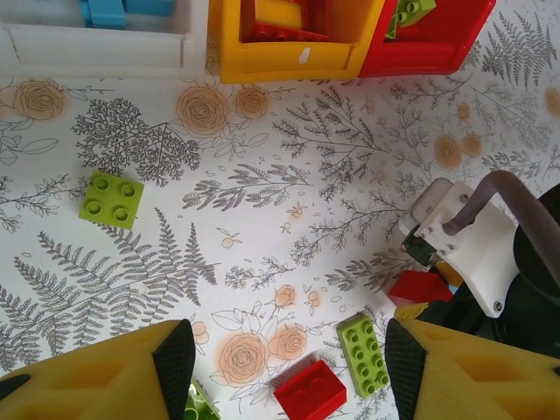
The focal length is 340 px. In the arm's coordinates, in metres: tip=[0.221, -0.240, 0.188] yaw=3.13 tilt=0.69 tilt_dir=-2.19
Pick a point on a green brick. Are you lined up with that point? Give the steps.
Green brick: at (356, 334)
Where the gripper would land, going straight down: (188, 279)
Error right in the picture ≈ 0.139 m
Error up in the picture ≈ -0.053 m
Picture right, in the arm's axes = (cos(yaw), sin(yaw)) = (cos(3.13), sin(3.13)) = (-1.000, 0.012)
Picture up, in the arm's axes = (-sin(yaw), cos(yaw)) = (-0.012, -1.000)
Move = error right * picture right + error up * picture up = 0.139 * (-1.000, 0.012) + (-0.053) * (-0.012, -1.000) = (-0.138, 0.055) m
New position = tip + move = (0.221, -0.240) + (-0.138, 0.055) = (0.083, -0.185) m
Length of the move = sqrt((-0.138)^2 + 0.055^2) = 0.149 m
Lined up (within 0.02 m)? 0.149 >= 0.02, so no
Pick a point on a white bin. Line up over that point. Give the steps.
White bin: at (45, 41)
Where the gripper would land, going straight down: (188, 279)
Error right in the picture ≈ -0.086 m
Error up in the picture ≈ 0.140 m
Picture right, in the arm's axes = (cos(yaw), sin(yaw)) = (cos(3.13), sin(3.13)) = (-1.000, 0.012)
Picture up, in the arm's axes = (-sin(yaw), cos(yaw)) = (-0.012, -1.000)
Move = error right * picture right + error up * picture up = -0.086 * (-1.000, 0.012) + 0.140 * (-0.012, -1.000) = (0.084, -0.141) m
New position = tip + move = (0.221, -0.240) + (0.084, -0.141) = (0.305, -0.381) m
Length of the move = sqrt(0.084^2 + (-0.141)^2) = 0.164 m
Lined up to begin with (within 0.02 m)? 0.164 >= 0.02, so no
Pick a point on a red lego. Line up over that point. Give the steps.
Red lego: at (313, 394)
Where the gripper would land, going straight down: (188, 279)
Error right in the picture ≈ 0.090 m
Error up in the picture ≈ -0.089 m
Picture right, in the arm's axes = (cos(yaw), sin(yaw)) = (cos(3.13), sin(3.13)) = (-1.000, 0.012)
Picture up, in the arm's axes = (-sin(yaw), cos(yaw)) = (-0.012, -1.000)
Move = error right * picture right + error up * picture up = 0.090 * (-1.000, 0.012) + (-0.089) * (-0.012, -1.000) = (-0.089, 0.090) m
New position = tip + move = (0.221, -0.240) + (-0.089, 0.090) = (0.132, -0.150) m
Length of the move = sqrt((-0.089)^2 + 0.090^2) = 0.127 m
Lined up to begin with (within 0.02 m)? 0.127 >= 0.02, so no
